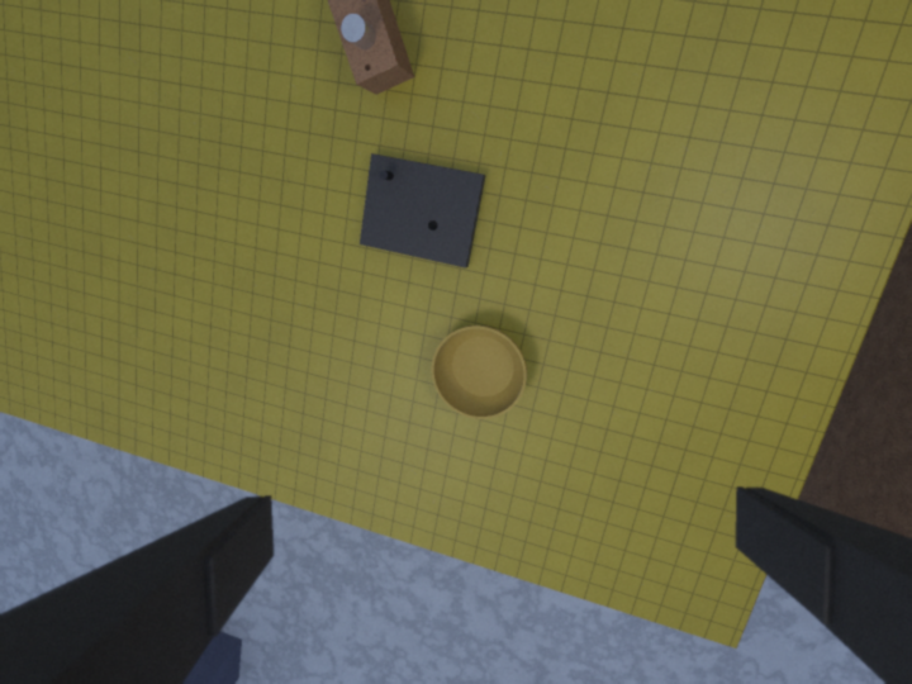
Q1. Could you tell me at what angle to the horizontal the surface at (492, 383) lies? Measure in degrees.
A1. Approx. 0°.

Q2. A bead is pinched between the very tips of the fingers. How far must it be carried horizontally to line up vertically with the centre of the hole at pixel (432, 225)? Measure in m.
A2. Approx. 0.129m.

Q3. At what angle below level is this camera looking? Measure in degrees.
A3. Approx. 70°.

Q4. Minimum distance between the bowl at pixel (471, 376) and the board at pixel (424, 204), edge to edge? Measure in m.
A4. Approx. 0.050m.

